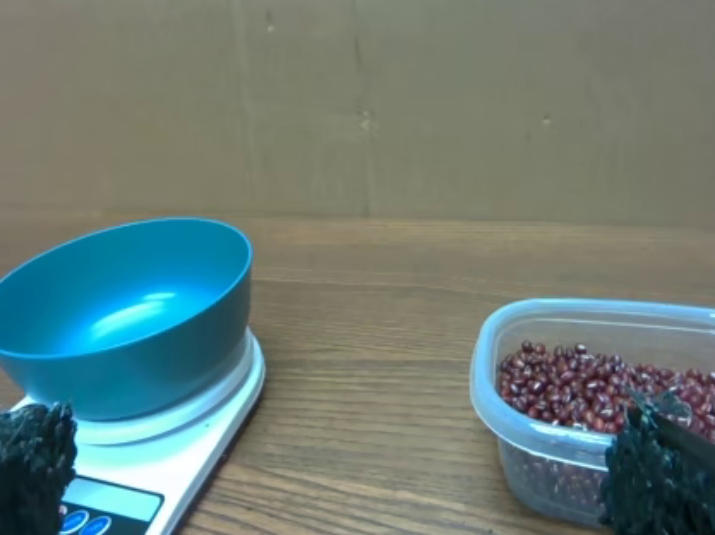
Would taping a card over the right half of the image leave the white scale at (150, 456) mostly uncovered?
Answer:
yes
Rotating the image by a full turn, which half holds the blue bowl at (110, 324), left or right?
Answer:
left
